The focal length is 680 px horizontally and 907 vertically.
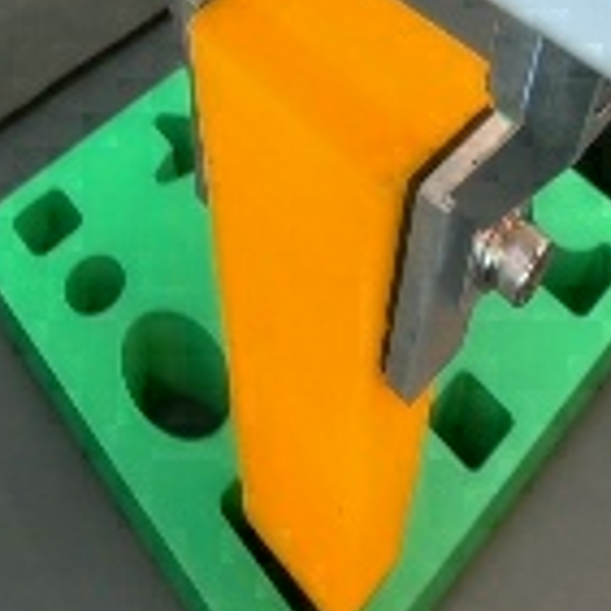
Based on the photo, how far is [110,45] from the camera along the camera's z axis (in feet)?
1.466

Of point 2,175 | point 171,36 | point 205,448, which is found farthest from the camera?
point 171,36

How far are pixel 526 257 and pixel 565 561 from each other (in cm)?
21.4

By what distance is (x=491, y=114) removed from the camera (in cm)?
11.8

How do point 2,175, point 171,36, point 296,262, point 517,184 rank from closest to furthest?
point 517,184, point 296,262, point 2,175, point 171,36

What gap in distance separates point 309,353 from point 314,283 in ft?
0.059

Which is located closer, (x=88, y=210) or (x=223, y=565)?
(x=223, y=565)

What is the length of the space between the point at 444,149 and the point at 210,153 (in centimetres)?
5.1

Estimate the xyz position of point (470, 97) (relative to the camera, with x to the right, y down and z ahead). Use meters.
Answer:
(0.027, -0.026, 0.118)

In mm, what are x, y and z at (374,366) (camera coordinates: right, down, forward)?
(14, 9, 139)

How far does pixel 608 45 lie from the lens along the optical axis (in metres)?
0.072

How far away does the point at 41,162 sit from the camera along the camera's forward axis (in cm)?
40.1

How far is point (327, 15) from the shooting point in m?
0.130

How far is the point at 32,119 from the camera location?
1.375 feet

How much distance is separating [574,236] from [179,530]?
199mm

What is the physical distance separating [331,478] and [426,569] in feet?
0.271

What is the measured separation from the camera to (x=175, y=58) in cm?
44.9

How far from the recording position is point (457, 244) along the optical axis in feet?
0.362

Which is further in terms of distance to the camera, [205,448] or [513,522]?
[513,522]

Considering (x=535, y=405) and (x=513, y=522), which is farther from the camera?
(x=513, y=522)

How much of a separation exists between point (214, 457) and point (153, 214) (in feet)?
0.336

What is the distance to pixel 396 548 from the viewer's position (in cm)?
22.0

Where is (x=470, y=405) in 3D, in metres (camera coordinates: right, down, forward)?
(0.068, 0.031, 0.284)
